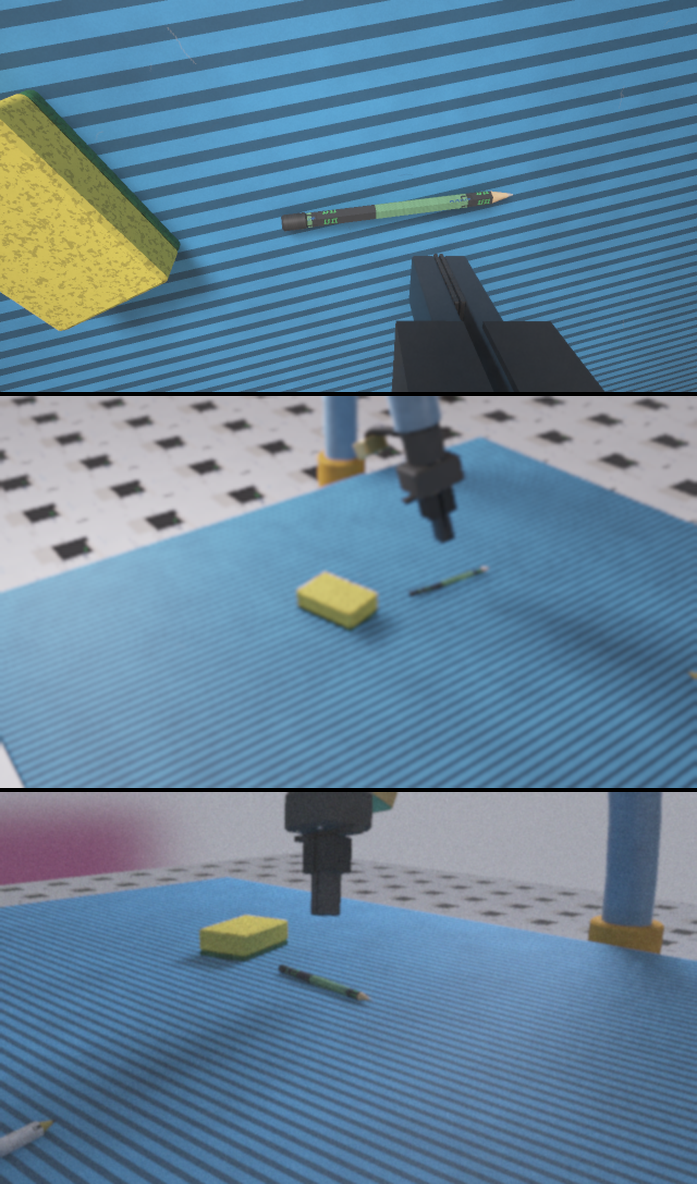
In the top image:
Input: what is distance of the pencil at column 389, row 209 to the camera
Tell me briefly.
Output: Looks like 0.194 m.
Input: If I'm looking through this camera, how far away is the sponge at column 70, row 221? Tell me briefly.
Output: Estimated at 0.141 m.
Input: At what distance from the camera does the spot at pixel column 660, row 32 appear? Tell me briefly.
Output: 0.179 m from the camera.
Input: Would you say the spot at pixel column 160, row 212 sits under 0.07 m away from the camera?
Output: No
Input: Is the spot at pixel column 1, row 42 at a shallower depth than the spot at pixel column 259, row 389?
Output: Yes
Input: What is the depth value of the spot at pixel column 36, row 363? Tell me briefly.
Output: Close to 0.213 m.
